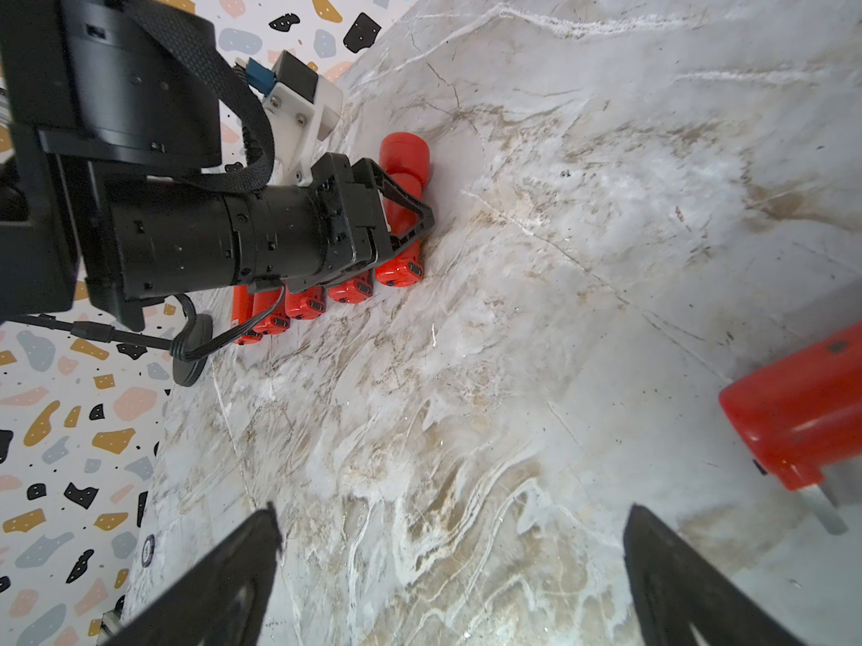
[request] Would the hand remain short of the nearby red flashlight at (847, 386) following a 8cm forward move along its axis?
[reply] No.
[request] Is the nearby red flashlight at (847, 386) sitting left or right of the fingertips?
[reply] Right.
